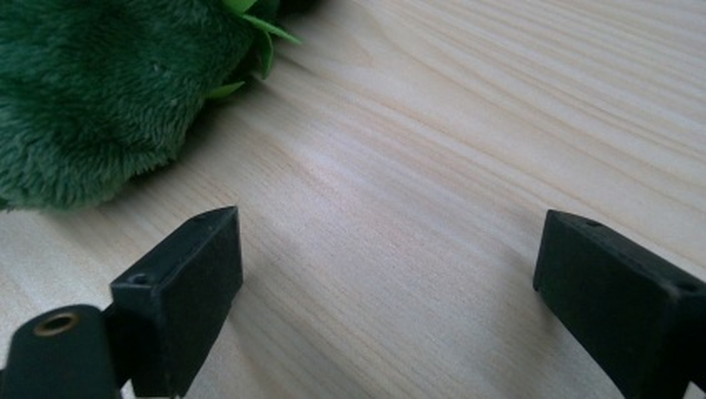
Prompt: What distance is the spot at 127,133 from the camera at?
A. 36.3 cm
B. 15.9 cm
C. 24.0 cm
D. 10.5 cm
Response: D.

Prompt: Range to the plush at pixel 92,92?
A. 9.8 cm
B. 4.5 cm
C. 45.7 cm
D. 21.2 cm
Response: A.

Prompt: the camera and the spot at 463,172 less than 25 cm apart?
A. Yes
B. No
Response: A.

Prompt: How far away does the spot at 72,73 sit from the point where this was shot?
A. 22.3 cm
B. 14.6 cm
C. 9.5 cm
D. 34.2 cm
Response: C.

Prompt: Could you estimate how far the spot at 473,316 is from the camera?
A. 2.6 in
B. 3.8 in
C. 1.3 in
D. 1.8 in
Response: B.

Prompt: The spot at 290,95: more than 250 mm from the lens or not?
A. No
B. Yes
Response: A.

